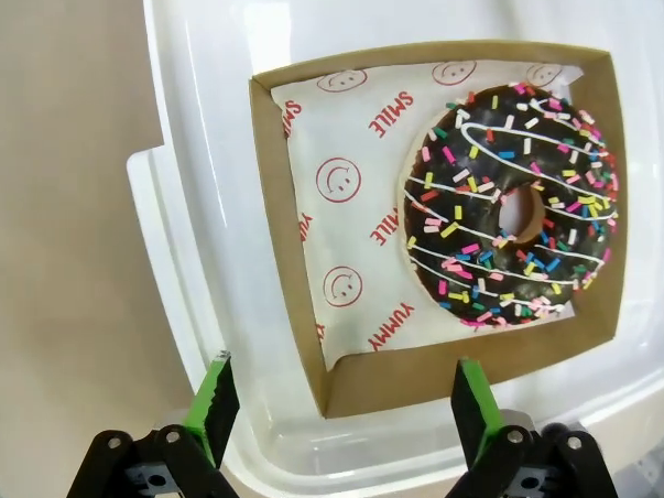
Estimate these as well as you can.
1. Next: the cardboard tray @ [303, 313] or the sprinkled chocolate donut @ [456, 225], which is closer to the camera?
the sprinkled chocolate donut
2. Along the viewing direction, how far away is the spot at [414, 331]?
roughly 7.0 inches
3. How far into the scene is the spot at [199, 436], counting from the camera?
roughly 3.8 inches
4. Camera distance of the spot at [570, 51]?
roughly 4.8 inches
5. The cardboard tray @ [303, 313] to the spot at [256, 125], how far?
roughly 2.9 inches
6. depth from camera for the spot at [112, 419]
roughly 7.6 inches
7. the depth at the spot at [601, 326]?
roughly 6.2 inches
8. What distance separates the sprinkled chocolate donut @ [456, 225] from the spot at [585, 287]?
roughly 2.7 inches
